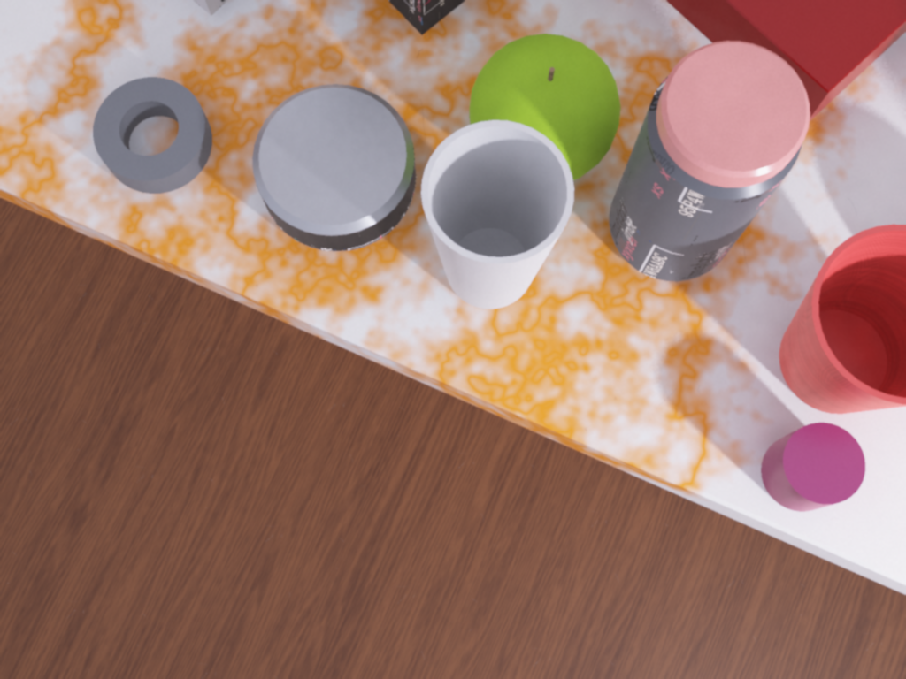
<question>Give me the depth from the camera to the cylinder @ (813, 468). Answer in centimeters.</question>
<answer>53.7 cm</answer>
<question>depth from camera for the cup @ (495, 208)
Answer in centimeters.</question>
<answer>58.0 cm</answer>
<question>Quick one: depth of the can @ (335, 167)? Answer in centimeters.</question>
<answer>57.9 cm</answer>
